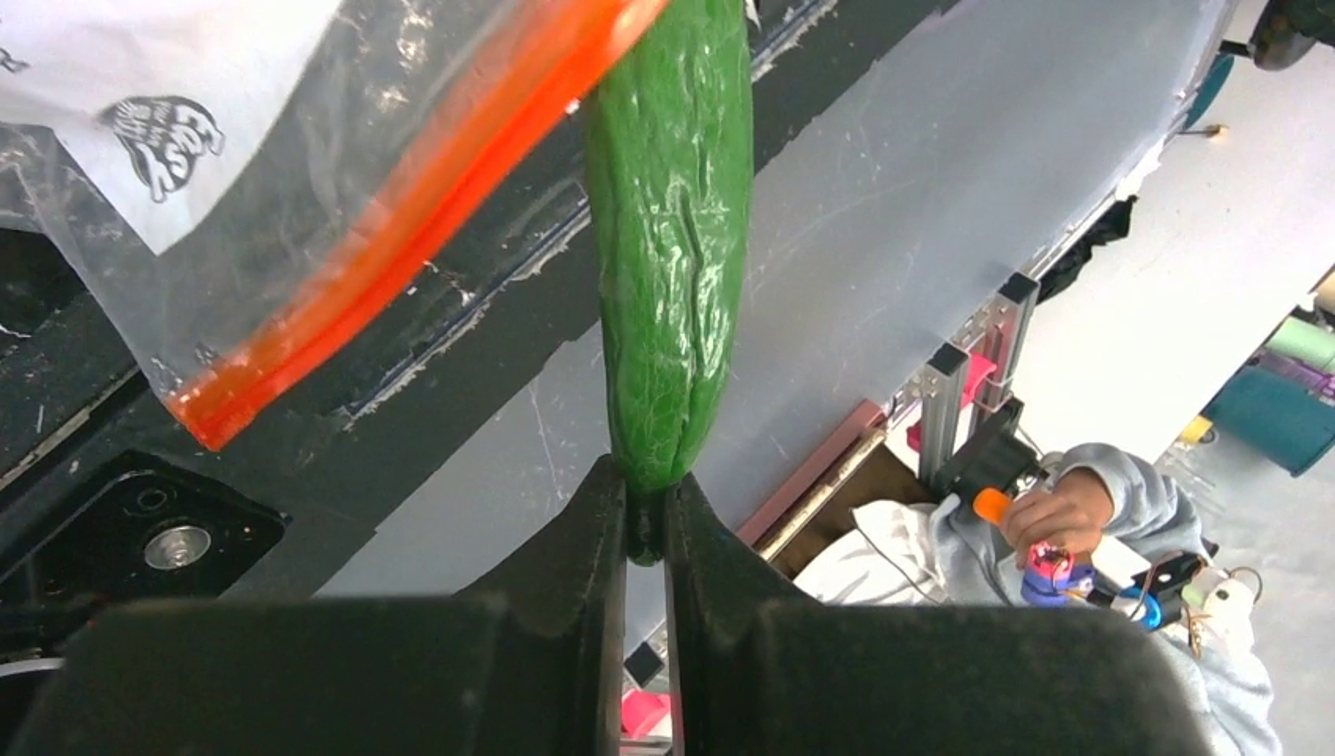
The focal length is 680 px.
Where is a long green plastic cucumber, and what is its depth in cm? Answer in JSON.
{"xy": [669, 158], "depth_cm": 10.1}
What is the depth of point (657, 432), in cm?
11.6
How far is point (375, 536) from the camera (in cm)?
31.2
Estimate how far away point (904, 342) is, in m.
0.603
